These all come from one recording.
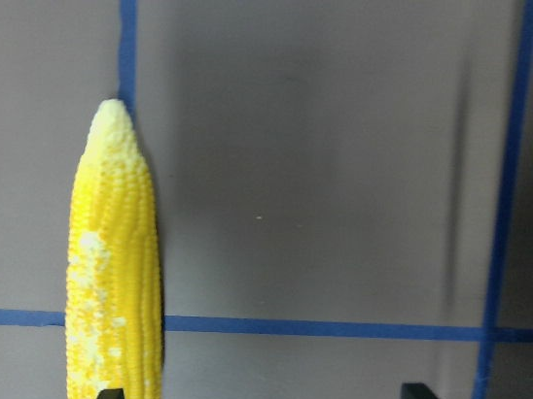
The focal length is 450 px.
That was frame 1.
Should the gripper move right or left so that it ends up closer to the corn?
left

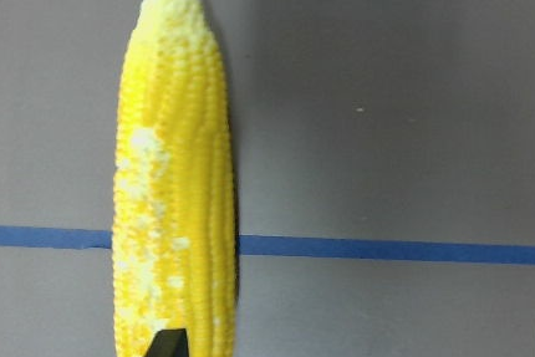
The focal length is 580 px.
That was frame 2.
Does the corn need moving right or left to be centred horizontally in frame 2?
right

